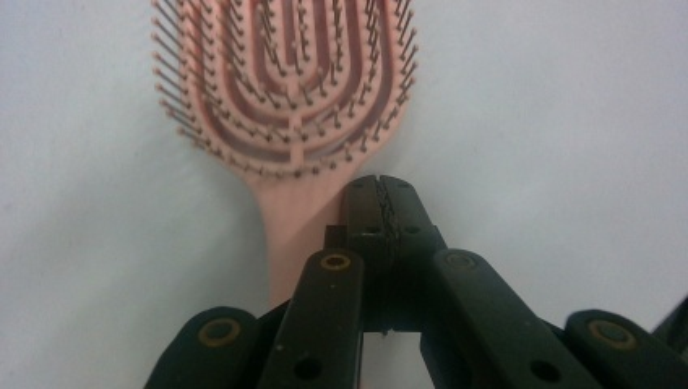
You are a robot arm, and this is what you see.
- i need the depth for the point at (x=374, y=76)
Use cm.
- About 9.1cm.
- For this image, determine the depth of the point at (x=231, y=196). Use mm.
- 118mm.
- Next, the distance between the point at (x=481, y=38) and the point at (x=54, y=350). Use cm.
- Close to 17.8cm.
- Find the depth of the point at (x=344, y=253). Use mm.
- 74mm or so.
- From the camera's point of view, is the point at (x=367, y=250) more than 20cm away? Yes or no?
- no
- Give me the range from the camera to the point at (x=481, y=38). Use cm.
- The point at (x=481, y=38) sits about 11.9cm away.
